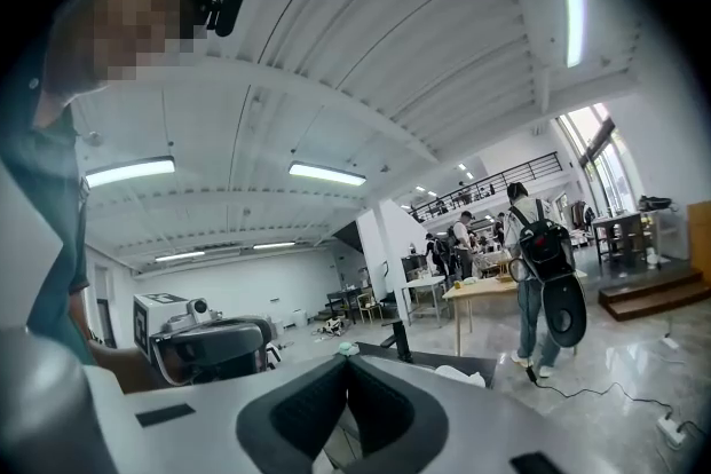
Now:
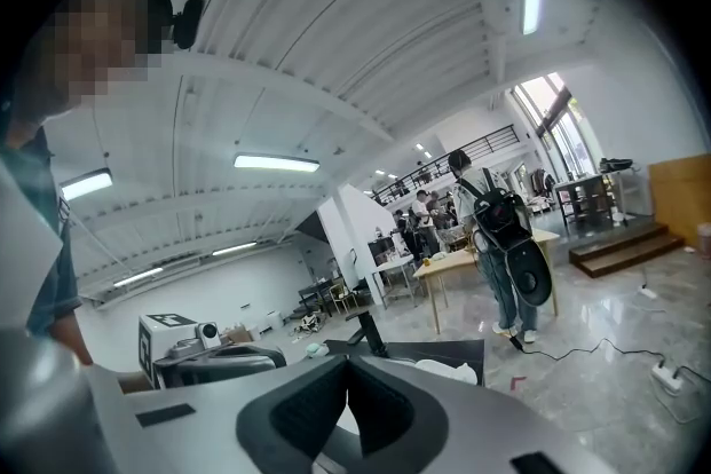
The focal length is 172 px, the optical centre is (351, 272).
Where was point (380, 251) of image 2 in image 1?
[412, 267]
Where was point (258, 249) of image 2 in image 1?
[295, 248]
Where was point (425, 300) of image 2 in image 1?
[450, 322]
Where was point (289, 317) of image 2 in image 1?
[313, 318]
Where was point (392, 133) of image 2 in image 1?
[437, 155]
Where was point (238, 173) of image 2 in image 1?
[290, 178]
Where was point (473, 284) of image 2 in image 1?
[500, 313]
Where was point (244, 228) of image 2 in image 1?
[286, 228]
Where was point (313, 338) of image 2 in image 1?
[336, 340]
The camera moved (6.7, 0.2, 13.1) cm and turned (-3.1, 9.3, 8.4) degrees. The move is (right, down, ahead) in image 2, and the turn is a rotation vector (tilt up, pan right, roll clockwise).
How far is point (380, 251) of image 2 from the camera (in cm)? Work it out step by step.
Match in image 1: (412, 267)
Lens distortion: small
With the camera's turn undone = (412, 267) rotated by (3.1, -9.3, -8.4) degrees = (380, 252)
Disparity in y = 252 - 251 = 1 px, too small to triangulate
Depth ≈ 415.7 cm
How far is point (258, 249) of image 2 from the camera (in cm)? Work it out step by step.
Match in image 1: (295, 248)
Lens distortion: small
With the camera's turn undone = (295, 248) rotated by (3.1, -9.3, -8.4) degrees = (258, 248)
Disparity in y = 248 - 249 = -1 px, too small to triangulate
Depth ≈ 455.4 cm
